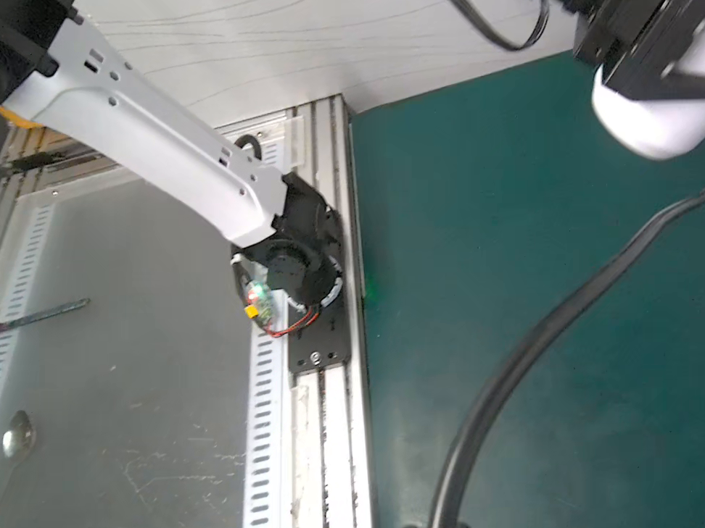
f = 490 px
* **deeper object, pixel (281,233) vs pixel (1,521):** pixel (1,521)
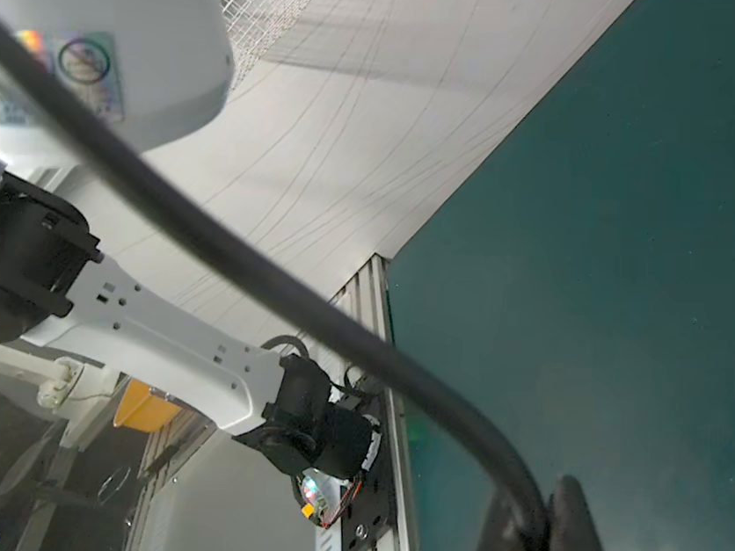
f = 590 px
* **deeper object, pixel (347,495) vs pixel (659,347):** pixel (347,495)
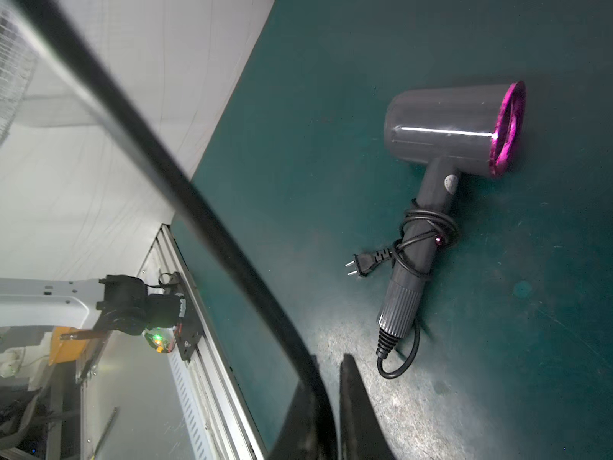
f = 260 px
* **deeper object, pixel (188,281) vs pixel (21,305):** pixel (188,281)
